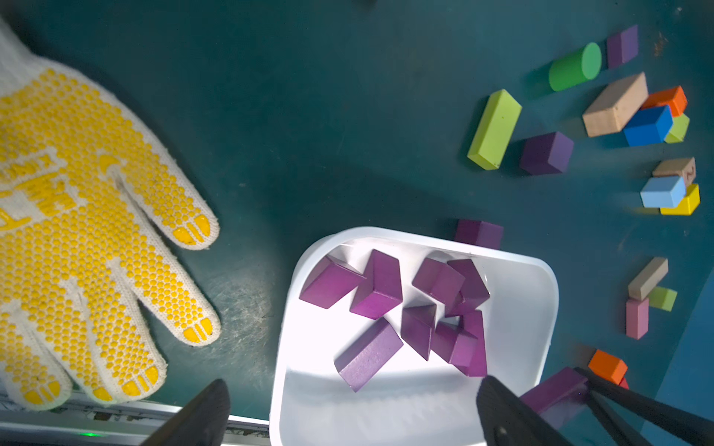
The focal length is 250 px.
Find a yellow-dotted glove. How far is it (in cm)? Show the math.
Pixel: (77, 216)
Endpoints: (110, 93), (110, 404)
Size in the image = 404 - 93 = 311 px
True size ≈ 18.3 cm
Distance = focal length · true size / size in the image = 250 · 18.3 / 311 = 14.7 cm
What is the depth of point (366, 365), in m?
0.220
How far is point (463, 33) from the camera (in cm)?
22.2
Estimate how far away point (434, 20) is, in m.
0.211
